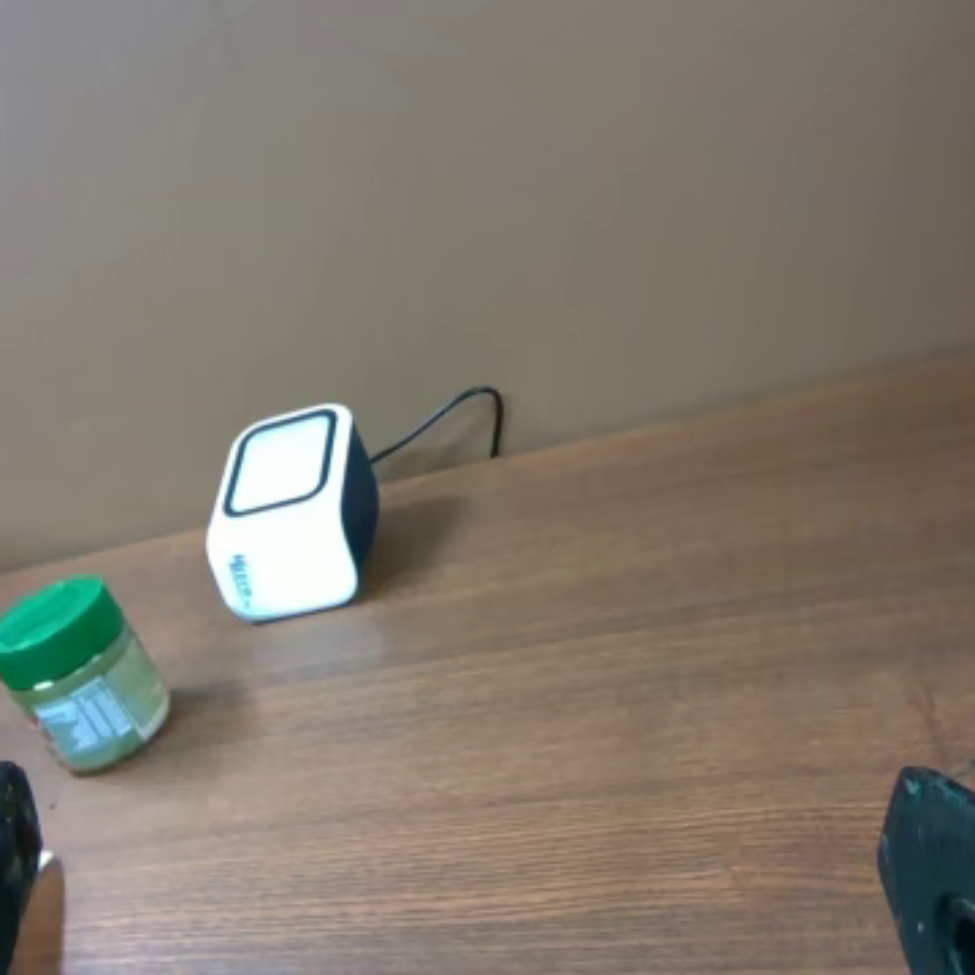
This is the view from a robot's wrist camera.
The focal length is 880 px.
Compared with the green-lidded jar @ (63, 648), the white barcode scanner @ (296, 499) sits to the right in the photo.
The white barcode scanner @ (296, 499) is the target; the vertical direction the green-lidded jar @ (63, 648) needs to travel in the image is up.
